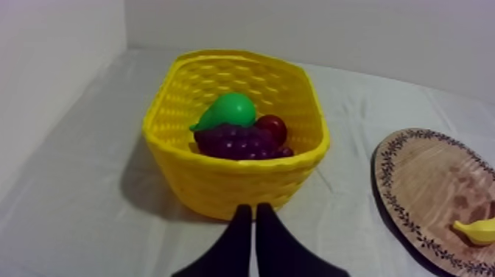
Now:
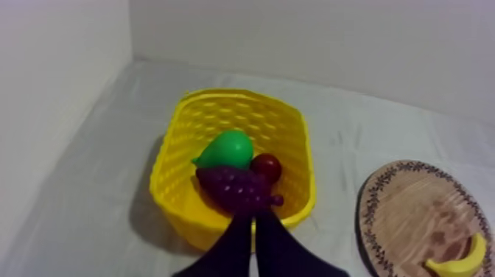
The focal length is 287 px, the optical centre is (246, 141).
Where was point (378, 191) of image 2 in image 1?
[391, 156]
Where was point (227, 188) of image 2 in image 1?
[230, 144]
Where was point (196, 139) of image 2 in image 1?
[194, 106]
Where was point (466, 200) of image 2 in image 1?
[482, 166]
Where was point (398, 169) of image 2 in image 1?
[408, 136]
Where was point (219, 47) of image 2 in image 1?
[215, 31]
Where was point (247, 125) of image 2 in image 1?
[248, 90]
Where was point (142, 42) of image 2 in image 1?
[138, 30]
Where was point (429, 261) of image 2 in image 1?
[457, 222]
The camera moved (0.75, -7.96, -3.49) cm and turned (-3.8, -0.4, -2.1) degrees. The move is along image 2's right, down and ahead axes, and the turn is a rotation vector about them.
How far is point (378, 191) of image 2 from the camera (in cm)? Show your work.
Match in image 1: (391, 156)
Lens distortion: too large to triangulate
Depth ≈ 43.9 cm
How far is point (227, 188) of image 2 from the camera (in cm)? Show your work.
Match in image 1: (230, 144)
Lens distortion: small
Corrected for the turn = (230, 144) rotated by (3.8, 0.4, 2.1) degrees = (232, 124)
Parallax in y = 124 - 188 = -64 px
Pixels from centre = 124 - 141 = -17 px
Depth = (focal length · move down - pixels from centre · move ahead) / parallax = (287 · (-7.96) - (-17) · (-3.49)) / (-64) = (-2284.52 - 59.33) / (-64) = -2343.85 / (-64) = 36.6 cm
